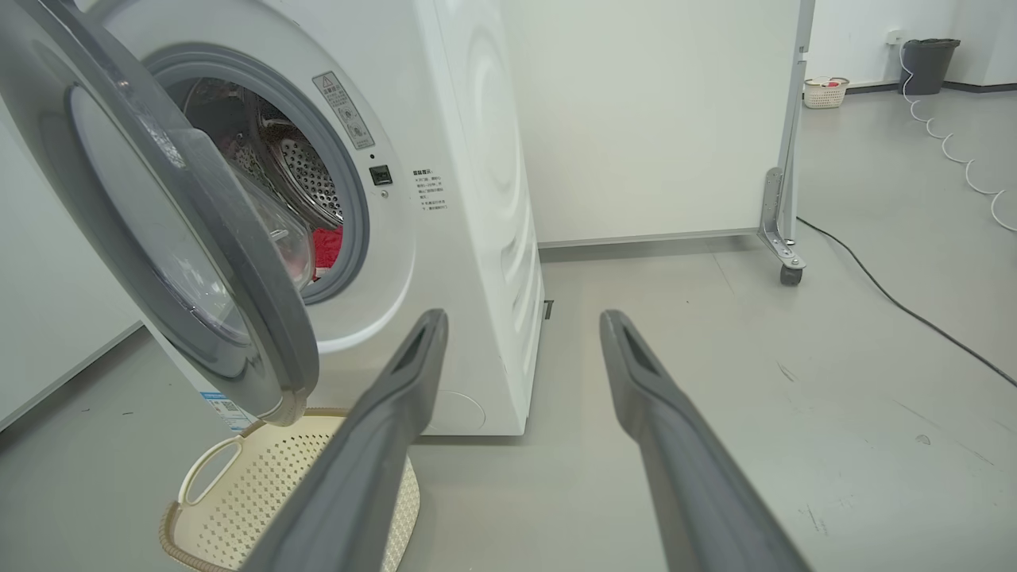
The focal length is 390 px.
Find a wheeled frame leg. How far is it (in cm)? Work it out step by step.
Position in the image: (771, 237)
Edge pixels: (765, 180), (790, 285)
Apparent span = sqrt((790 - 765)^2 + (285 - 180)^2) = 108 px
Actual span: about 25.2 cm
Distance from the camera = focal length * actual span / apparent span = 390 * 25.2 / 108 = 91.0 cm
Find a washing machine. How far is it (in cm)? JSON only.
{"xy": [315, 112], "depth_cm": 39.9}
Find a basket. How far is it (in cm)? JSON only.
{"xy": [213, 525], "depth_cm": 50.9}
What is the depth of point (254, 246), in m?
0.281
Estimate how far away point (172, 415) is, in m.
0.864
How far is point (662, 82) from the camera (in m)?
0.822
